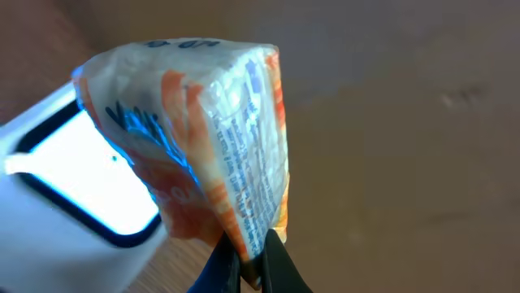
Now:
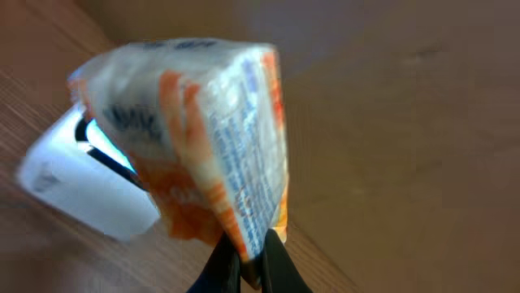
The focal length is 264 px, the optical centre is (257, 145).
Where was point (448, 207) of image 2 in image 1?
[456, 263]
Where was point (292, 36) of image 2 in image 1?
[309, 63]
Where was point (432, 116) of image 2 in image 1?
[454, 166]
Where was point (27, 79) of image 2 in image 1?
out of view
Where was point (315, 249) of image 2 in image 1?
out of view
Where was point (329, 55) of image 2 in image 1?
[349, 89]
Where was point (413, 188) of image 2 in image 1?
[421, 241]
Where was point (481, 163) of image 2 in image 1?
[499, 220]
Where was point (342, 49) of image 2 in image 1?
[365, 84]
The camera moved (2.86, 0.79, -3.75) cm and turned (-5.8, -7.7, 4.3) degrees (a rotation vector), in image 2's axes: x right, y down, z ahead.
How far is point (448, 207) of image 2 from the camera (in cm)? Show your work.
Same point in image 1: (456, 263)
Lens distortion: small
Without the rotation = (456, 263) rotated by (5.8, 7.7, -4.3) degrees = (517, 227)
Parallax in x = 517 − 448 = 69 px
Pixels from centre = 517 − 257 = 260 px
Depth = (focal length × move right − pixels from centre × move ahead) ÷ parallax = (264 × 2.86 − 260 × (-3.75)) ÷ 69 = (755.04 − (-975)) ÷ 69 = 1730.04 ÷ 69 = 25.1 cm
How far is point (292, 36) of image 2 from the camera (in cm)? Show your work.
Same point in image 1: (309, 63)
Lens distortion: small
Without the rotation = (309, 63) rotated by (5.8, 7.7, -4.3) degrees = (342, 24)
Parallax in x = 342 − 292 = 50 px
Pixels from centre = 342 − 257 = 85 px
Depth = (focal length × move right − pixels from centre × move ahead) ÷ parallax = (264 × 2.86 − 85 × (-3.75)) ÷ 50 = (755.04 − (-318.75)) ÷ 50 = 1073.79 ÷ 50 = 21.5 cm
